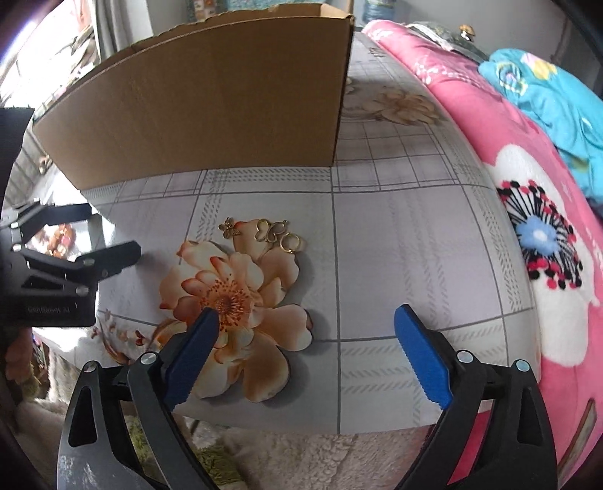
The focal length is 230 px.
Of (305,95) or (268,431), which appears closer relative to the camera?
(268,431)

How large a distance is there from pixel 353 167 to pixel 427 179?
58 millimetres

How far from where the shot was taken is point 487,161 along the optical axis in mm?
172

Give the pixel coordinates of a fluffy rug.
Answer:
[302, 460]

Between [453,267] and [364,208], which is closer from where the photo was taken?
[453,267]

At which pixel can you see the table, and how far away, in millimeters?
(415, 234), 135 millimeters

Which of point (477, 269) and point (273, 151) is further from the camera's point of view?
point (273, 151)

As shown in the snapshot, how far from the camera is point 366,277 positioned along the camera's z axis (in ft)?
0.42

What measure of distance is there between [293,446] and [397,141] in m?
0.23

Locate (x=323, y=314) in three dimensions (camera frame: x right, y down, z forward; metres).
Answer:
(0.008, 0.036, 0.122)

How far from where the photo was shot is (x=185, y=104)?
110 millimetres

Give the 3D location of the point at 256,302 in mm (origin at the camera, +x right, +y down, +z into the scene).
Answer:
(-29, 31, 125)

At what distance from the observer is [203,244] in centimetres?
14.0

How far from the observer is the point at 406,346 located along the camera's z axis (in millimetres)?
95

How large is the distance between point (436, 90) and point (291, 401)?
40.1 cm

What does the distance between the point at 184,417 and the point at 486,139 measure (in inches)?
13.90

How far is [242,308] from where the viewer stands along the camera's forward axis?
0.12 metres

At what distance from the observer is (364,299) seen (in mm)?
124

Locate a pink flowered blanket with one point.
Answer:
(528, 264)

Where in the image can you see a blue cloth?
(547,94)

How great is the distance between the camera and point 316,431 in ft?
0.30

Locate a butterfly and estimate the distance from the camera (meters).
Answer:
(230,228), 0.145 meters
